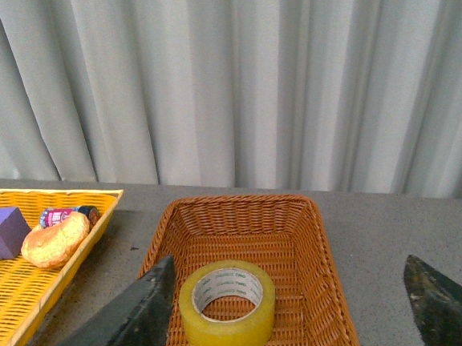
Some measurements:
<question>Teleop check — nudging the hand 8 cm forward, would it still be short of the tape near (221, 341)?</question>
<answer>yes</answer>
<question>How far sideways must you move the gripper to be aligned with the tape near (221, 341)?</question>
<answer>4.4 cm to the left</answer>
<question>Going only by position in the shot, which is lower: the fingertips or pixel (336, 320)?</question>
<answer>pixel (336, 320)</answer>
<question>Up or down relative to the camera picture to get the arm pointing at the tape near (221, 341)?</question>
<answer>down</answer>
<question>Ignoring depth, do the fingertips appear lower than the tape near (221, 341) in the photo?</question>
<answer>no</answer>
